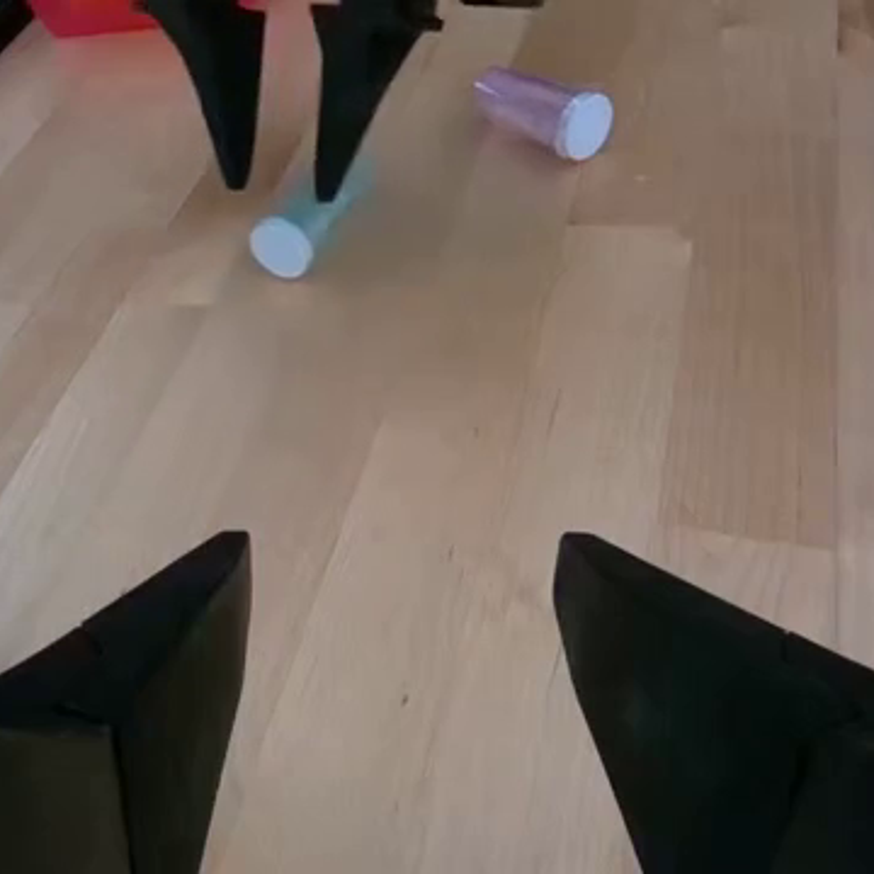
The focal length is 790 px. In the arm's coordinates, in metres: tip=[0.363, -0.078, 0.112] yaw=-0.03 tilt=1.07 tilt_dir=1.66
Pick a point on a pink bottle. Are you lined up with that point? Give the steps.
Pink bottle: at (562, 117)
Spot straight below the gripper: (466, 824)
Offset right in the image ≈ 0.073 m
Offset up in the image ≈ 0.267 m
Image right, in the arm's axes = (cos(yaw), sin(yaw)) = (cos(-0.03), sin(-0.03)) = (1.000, -0.030)
Image up, in the arm's axes = (-sin(yaw), cos(yaw)) = (0.030, 1.000)
Move = offset right × image right + offset up × image up = 0.073 × (1.000, -0.030) + 0.267 × (0.030, 1.000) = (0.081, 0.265) m
Goal = tip + move = (0.363, -0.078) + (0.081, 0.265) = (0.444, 0.187) m
Distance to move = √(0.081² + 0.265²) = 0.277 m
Lined up (within 0.02 m)? 0.277 ≥ 0.02, so no
